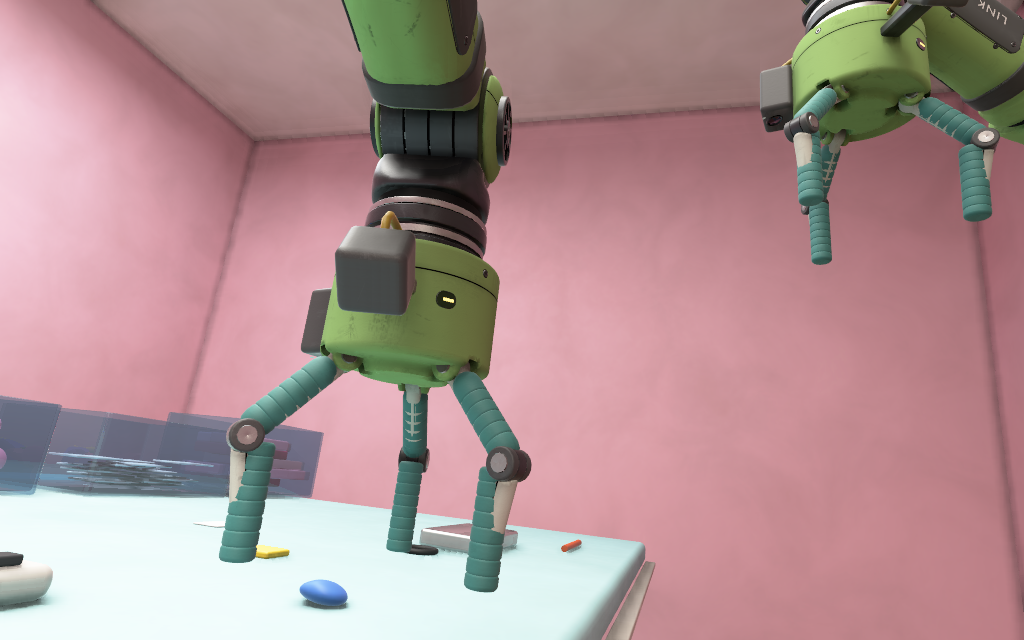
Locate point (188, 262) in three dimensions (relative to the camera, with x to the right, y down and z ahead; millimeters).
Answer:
(-1738, -309, 3129)

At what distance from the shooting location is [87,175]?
258.8 centimetres

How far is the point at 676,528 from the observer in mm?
2346

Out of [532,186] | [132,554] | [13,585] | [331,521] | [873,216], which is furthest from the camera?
[532,186]

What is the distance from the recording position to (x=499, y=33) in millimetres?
2510

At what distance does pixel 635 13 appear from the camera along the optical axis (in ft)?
7.640

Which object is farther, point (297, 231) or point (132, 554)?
point (297, 231)

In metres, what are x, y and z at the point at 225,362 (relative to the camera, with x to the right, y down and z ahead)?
(-1.557, 0.231, 3.164)

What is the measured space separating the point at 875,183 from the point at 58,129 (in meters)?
3.507

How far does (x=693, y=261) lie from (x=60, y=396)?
9.287ft

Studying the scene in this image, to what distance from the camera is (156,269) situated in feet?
9.645

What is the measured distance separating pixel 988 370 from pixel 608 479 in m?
1.510

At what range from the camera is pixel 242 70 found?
2.937m

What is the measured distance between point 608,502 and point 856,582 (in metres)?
0.934

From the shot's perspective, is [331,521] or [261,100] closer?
[331,521]

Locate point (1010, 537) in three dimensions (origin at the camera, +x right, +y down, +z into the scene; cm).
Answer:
(176.2, 76.9, 205.8)

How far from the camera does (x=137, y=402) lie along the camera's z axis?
2857 millimetres

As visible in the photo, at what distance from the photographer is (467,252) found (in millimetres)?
273

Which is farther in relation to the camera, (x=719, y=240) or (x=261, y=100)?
(x=261, y=100)

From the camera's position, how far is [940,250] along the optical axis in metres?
2.387

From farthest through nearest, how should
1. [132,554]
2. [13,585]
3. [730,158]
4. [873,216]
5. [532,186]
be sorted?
[532,186] → [730,158] → [873,216] → [132,554] → [13,585]

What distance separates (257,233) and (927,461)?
11.202ft

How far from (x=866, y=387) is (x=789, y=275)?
54.5 centimetres
